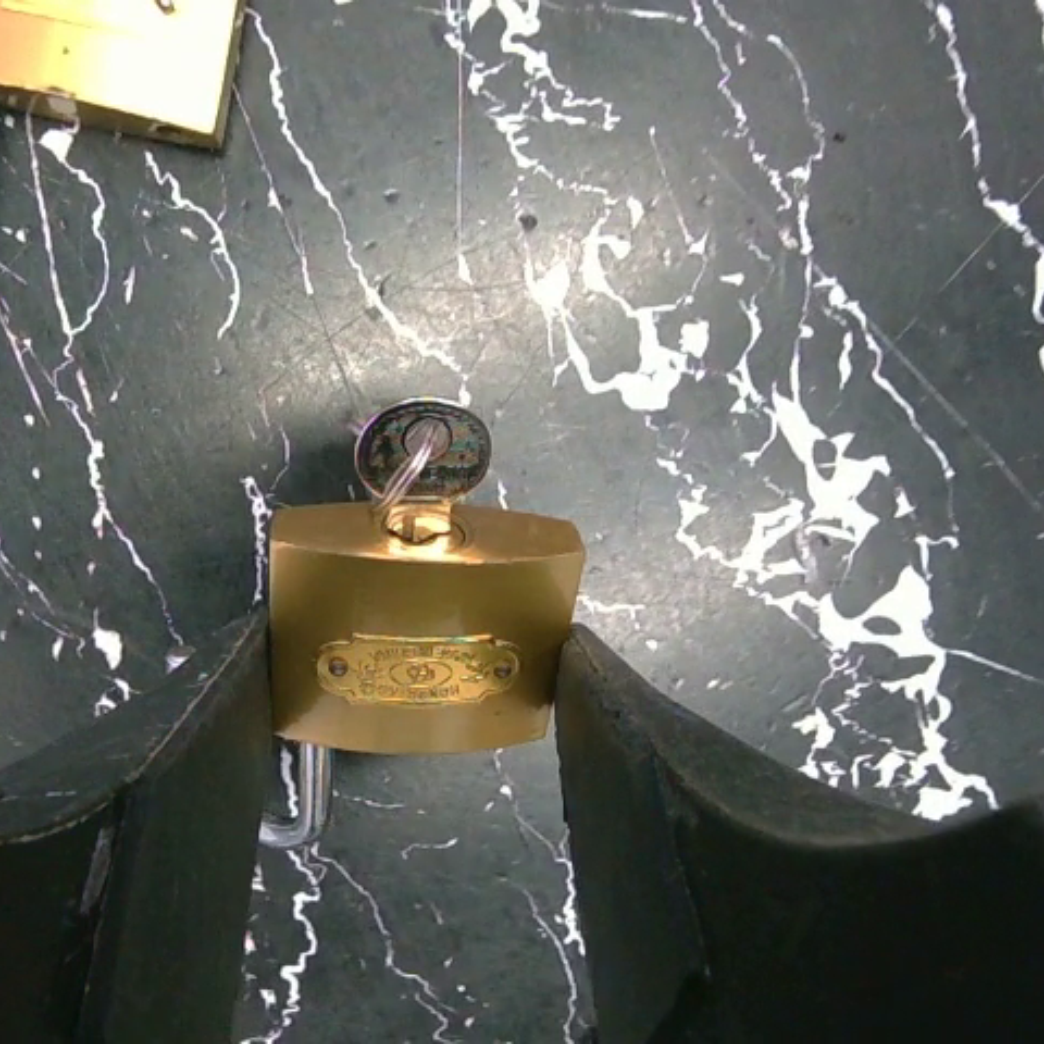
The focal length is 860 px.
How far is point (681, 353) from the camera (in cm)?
18.9
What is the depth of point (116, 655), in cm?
18.7
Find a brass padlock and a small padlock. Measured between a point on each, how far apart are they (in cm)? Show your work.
Brass padlock: at (140, 66), depth ≈ 15.9 cm
Small padlock: at (420, 610), depth ≈ 12.7 cm
Gap across the image ≈ 11.2 cm
Depth gap = 15.9 - 12.7 = 3.2 cm
Straight-line distance = √(gap across the image² + depth gap²) = √(11.2² + 3.2²) = 11.6 cm
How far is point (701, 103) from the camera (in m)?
0.183
